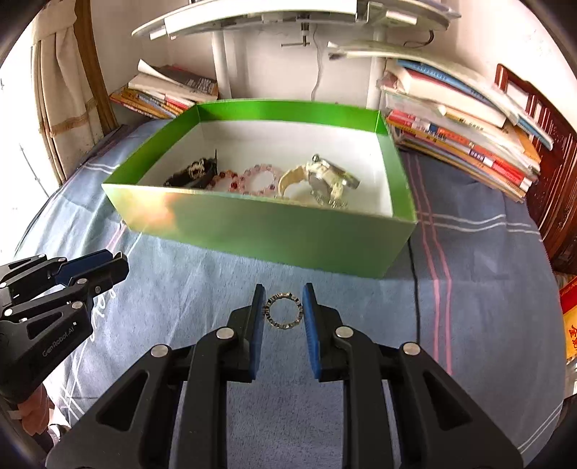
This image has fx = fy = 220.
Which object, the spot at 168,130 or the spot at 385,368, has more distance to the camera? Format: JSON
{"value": "spot at 168,130"}
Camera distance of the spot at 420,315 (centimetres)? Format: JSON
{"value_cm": 15.2}
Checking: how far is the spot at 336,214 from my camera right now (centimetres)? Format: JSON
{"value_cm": 13.0}
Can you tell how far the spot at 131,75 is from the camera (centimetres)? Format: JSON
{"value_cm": 40.5}
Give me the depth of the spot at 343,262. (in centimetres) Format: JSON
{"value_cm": 16.9}
